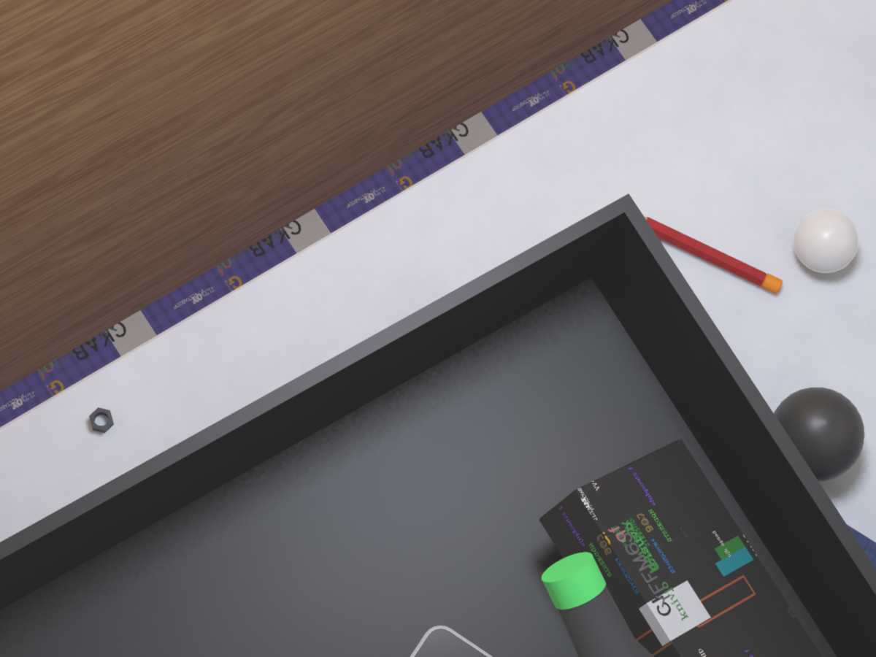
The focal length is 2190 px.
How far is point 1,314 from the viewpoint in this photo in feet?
6.077

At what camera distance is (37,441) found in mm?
1299

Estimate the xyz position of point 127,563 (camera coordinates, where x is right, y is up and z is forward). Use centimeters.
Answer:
(-18.1, -13.7, 128.0)

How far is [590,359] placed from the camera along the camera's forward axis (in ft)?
4.411

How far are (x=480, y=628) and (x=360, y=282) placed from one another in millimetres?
225

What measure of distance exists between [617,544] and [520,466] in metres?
0.110

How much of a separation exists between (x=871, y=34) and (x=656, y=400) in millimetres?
294

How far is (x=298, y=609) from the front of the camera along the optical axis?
128.1 centimetres

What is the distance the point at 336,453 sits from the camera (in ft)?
4.303

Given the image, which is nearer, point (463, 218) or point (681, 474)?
point (681, 474)

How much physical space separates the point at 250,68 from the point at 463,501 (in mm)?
518

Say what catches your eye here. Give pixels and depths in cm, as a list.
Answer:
- ball (823,430): 128.9 cm

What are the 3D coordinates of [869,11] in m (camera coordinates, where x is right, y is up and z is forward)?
(0.282, 0.208, 1.437)

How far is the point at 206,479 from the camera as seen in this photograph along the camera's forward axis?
1.262 m

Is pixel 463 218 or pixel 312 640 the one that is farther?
pixel 463 218

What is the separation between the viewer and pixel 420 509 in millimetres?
1306

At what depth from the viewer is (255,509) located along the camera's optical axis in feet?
4.254

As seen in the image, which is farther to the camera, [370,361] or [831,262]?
[831,262]
